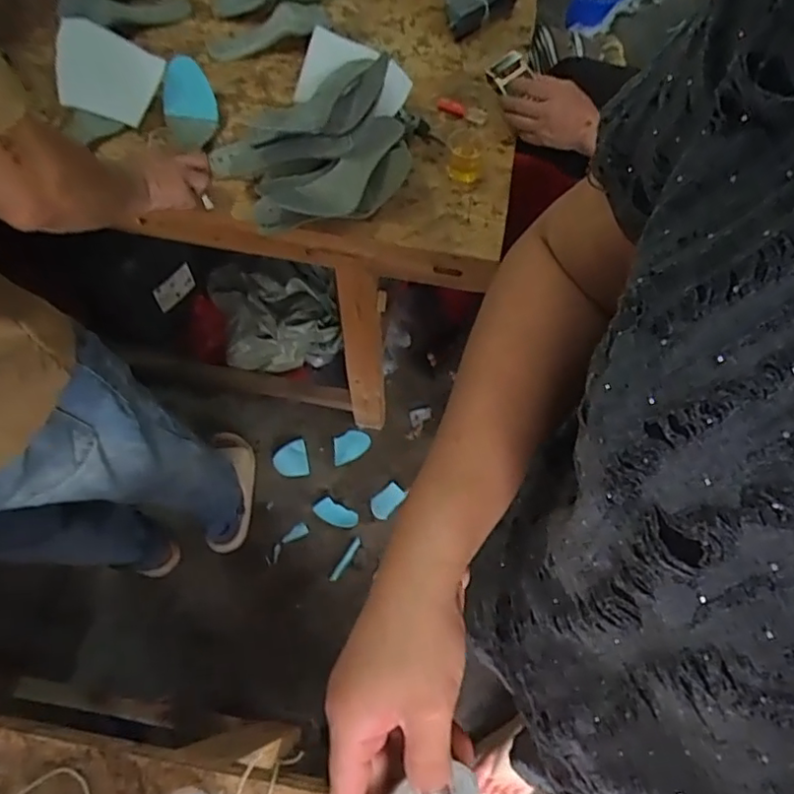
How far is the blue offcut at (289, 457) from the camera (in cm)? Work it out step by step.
Endpoints: (294, 439), (294, 478)
True size ≈ 9.4 cm
Size in pixels = 478 − 439 = 39 px
Focal length ≈ 600 px
Depth = focal length × true size ÷ size in pixels = 600 × 9.4 ÷ 39 = 144.6 cm
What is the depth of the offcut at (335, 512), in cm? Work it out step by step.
Endpoints: (316, 502), (356, 525)
True size ≈ 10.7 cm
Size in pixels = √((356 − 316)² + (525 − 502)²) = 46 px
Depth = focal length × true size ÷ size in pixels = 600 × 10.7 ÷ 46 = 139.6 cm
